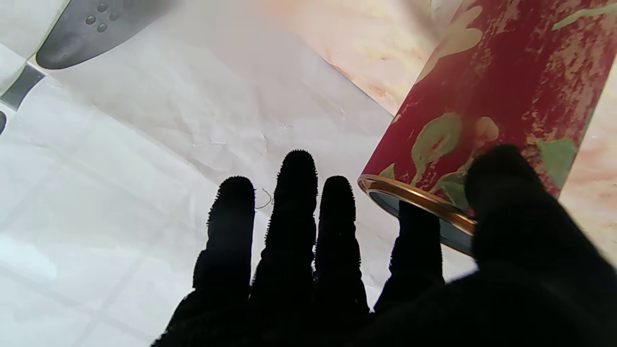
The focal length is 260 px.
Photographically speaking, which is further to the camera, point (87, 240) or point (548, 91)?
point (87, 240)

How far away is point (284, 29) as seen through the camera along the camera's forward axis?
1.119ft

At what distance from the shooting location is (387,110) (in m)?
0.372

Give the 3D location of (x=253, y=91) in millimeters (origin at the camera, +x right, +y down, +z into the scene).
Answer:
(-78, -103, 343)

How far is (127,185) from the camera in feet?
0.904

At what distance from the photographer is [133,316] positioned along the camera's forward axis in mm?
266

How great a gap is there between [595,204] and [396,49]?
307 millimetres

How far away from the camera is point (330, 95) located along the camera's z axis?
37.7 cm

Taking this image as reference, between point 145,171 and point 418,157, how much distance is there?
0.284 m

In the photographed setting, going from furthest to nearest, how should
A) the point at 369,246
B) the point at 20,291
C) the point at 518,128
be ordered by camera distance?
the point at 369,246 > the point at 20,291 > the point at 518,128

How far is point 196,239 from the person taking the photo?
0.294 metres

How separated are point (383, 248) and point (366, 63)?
0.271 meters

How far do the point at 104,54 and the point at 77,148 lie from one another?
0.105 meters

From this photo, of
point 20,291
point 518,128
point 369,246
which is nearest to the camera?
point 518,128

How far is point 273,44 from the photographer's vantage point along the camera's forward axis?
1.166 feet

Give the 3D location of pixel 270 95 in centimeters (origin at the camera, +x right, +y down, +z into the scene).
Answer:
(-5.8, -10.0, 35.3)

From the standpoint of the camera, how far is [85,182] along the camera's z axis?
0.856ft

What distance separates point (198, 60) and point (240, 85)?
0.056 meters

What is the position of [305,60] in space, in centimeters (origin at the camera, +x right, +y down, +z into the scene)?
(-1.1, -15.0, 36.0)

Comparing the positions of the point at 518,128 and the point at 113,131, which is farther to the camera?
the point at 113,131

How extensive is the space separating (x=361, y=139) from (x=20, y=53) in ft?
1.317

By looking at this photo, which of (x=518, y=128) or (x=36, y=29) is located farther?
(x=36, y=29)

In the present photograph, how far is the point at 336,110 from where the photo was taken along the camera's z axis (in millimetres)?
387
